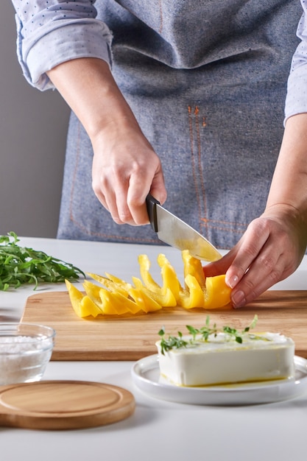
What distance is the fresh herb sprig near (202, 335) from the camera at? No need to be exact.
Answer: 3 ft
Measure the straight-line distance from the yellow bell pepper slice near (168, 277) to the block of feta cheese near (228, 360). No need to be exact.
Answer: 1 ft
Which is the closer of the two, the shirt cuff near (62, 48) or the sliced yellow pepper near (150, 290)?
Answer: the sliced yellow pepper
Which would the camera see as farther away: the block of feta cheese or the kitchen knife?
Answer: the kitchen knife
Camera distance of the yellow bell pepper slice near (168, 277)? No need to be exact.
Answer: 4 ft
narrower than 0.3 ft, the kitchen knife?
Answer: yes
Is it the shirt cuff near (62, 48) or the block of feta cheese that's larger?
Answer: the shirt cuff
